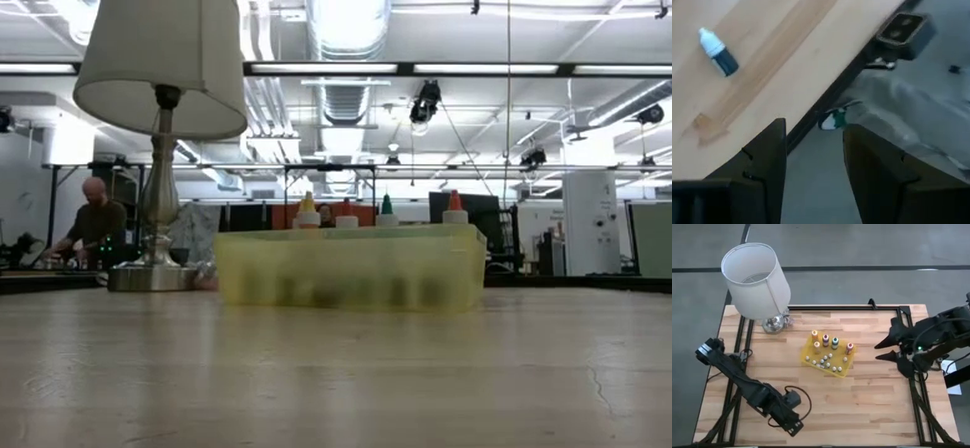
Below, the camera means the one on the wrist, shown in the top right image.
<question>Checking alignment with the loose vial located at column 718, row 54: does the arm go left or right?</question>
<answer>Left</answer>
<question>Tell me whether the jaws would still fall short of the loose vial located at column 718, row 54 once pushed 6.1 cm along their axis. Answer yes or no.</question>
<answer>Yes</answer>
